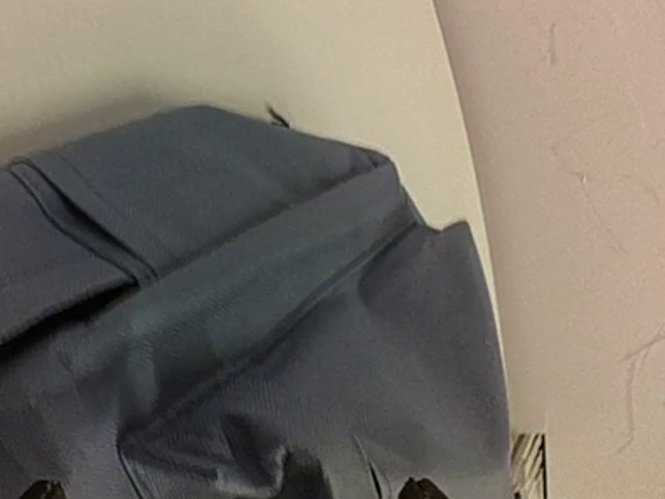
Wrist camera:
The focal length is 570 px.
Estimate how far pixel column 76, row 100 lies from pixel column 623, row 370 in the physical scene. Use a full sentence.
The direct distance between pixel column 623, row 370 and pixel column 76, row 100 works out to 61.6 centimetres.
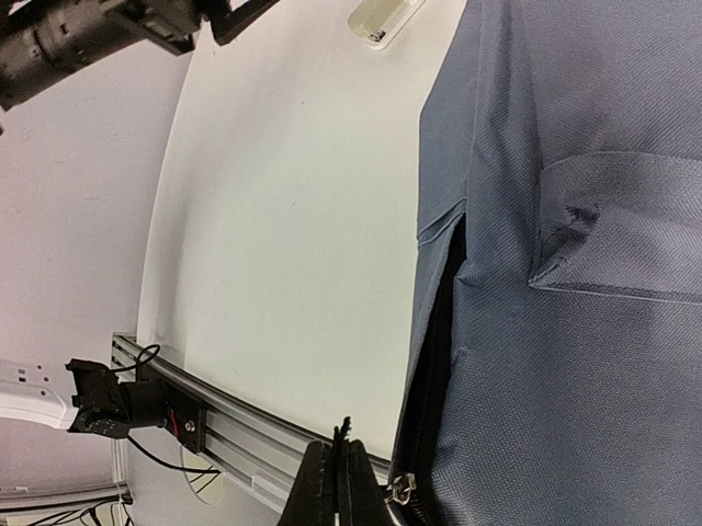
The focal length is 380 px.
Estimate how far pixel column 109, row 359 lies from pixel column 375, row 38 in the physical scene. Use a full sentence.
The direct distance between pixel column 375, row 38 and pixel column 109, row 359 works out to 63.3 centimetres.
